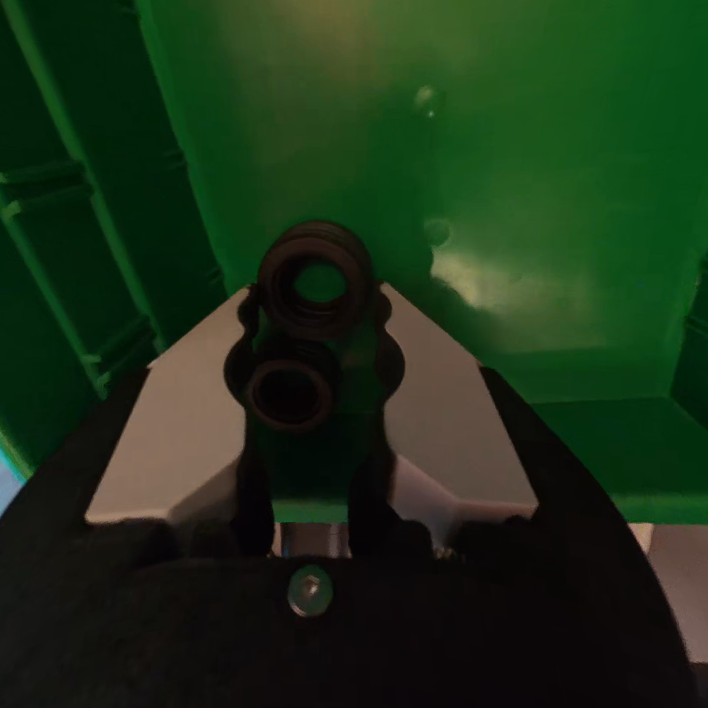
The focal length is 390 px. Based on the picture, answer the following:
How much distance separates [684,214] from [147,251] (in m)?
0.181

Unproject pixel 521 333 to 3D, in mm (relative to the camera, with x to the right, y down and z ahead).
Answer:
(69, -10, 169)

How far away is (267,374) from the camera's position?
17.6 cm

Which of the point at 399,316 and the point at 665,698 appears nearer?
the point at 665,698

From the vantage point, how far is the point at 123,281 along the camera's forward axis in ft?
0.356

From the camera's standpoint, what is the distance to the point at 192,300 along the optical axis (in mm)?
139

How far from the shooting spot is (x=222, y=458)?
7.1 centimetres

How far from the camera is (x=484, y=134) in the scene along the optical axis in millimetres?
128

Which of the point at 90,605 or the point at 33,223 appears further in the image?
the point at 33,223

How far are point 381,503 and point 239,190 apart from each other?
0.432ft

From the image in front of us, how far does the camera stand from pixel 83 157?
93 millimetres

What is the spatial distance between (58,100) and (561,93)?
0.145 m

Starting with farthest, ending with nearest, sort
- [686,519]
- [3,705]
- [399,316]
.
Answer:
[686,519]
[399,316]
[3,705]

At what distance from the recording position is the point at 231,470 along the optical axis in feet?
0.226

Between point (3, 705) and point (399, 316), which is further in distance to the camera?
point (399, 316)

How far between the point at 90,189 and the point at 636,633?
0.140 meters

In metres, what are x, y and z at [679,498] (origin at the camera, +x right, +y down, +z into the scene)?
(0.109, 0.048, 0.147)

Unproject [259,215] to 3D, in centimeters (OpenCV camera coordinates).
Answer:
(-3.9, -5.6, 14.6)

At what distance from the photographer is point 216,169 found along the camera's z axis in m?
0.137

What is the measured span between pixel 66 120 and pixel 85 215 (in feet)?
0.077

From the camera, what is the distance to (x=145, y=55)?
115mm

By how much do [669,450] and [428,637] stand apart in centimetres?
15.6

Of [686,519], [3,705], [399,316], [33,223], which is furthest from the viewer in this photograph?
[686,519]
